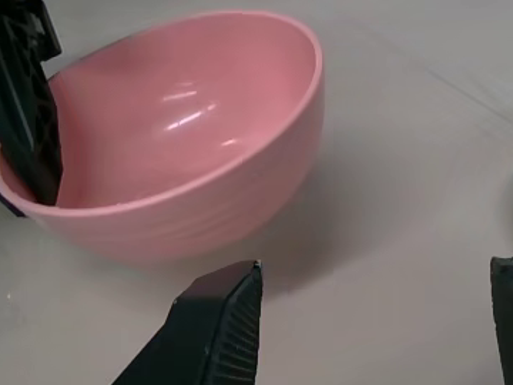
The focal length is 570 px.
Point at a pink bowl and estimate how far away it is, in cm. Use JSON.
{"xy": [193, 120], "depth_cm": 29.3}
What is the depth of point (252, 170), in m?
0.194
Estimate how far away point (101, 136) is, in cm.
27.2
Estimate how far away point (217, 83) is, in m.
0.289
